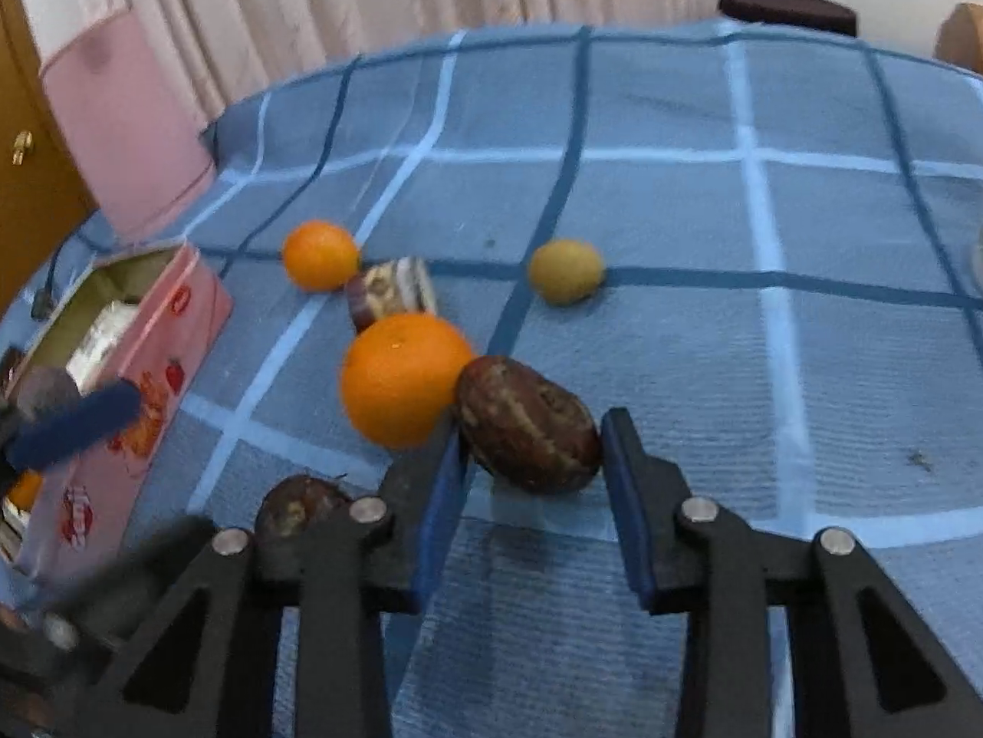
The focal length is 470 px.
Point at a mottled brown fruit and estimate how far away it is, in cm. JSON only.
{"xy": [525, 427], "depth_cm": 10.1}
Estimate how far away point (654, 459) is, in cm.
9.5
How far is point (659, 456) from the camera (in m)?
0.136
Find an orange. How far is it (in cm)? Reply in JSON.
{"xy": [401, 368], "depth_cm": 13.8}
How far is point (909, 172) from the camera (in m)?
0.204
